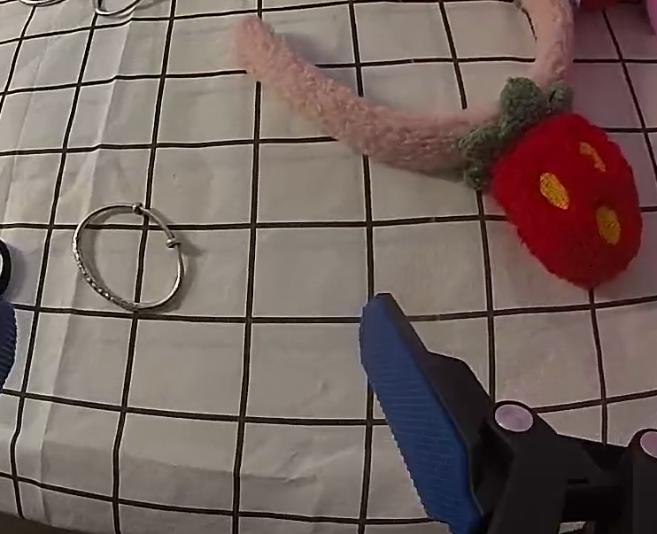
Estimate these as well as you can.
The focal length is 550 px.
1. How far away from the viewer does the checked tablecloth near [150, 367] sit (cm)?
20.3 cm
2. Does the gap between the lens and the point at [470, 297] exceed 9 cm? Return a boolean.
True
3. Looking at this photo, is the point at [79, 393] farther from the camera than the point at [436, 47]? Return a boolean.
False
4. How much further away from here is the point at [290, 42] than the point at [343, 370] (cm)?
4.2 cm
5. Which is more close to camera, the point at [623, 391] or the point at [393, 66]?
The point at [623, 391]
